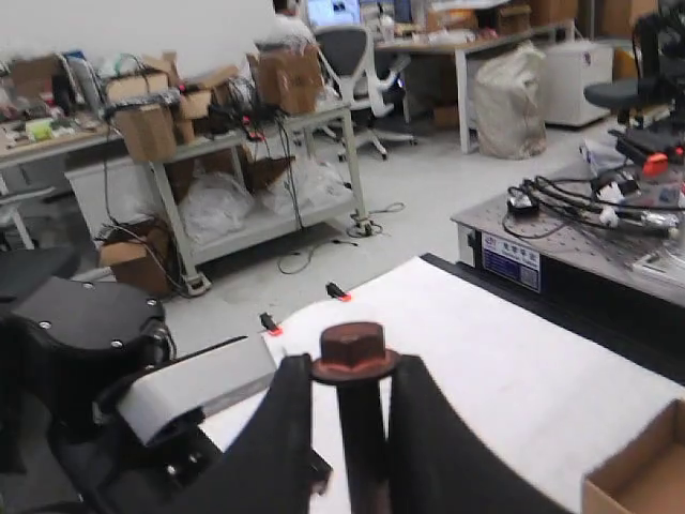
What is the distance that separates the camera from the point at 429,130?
14.088 feet

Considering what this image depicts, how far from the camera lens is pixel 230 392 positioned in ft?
0.705

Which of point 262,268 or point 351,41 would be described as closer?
point 262,268

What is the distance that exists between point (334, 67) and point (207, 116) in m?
1.423

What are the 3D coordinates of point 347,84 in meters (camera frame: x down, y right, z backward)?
(-0.995, -0.006, -3.514)

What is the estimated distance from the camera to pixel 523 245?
0.817 meters

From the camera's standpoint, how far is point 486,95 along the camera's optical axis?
3341 millimetres

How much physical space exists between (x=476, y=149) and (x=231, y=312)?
7.247ft

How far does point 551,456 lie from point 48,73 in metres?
3.598

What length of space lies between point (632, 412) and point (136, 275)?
218.2 cm

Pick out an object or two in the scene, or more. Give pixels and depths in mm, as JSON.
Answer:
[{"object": "copper bolt", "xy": [352, 345], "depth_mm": 100}]

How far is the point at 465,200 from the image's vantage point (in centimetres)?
292.9

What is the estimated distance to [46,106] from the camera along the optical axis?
10.423 feet

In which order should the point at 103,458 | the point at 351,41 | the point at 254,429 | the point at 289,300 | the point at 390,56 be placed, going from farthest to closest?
the point at 390,56 > the point at 351,41 > the point at 289,300 > the point at 103,458 > the point at 254,429

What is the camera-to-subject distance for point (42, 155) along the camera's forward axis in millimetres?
2463

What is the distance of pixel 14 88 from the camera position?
3.217 m

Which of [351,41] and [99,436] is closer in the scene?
[99,436]

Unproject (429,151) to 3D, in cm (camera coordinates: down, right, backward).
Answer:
(-58.7, 59.6, -380.6)
